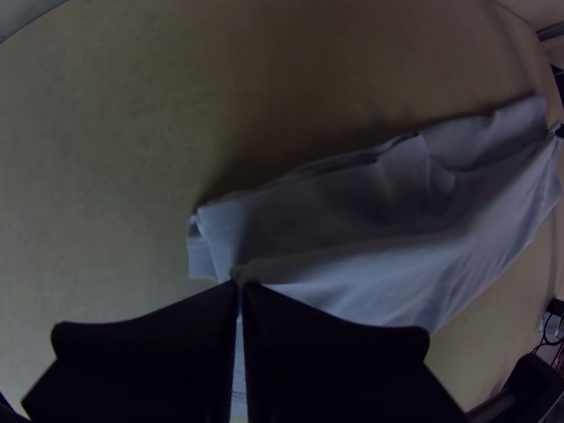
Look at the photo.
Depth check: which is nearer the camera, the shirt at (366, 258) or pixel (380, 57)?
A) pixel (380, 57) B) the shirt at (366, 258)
B
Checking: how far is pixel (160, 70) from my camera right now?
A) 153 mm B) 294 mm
A
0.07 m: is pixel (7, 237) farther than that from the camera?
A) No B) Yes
B
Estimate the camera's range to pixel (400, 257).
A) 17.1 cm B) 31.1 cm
A
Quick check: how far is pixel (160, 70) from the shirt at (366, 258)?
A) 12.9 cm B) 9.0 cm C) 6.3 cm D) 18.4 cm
D
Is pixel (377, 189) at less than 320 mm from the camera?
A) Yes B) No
A
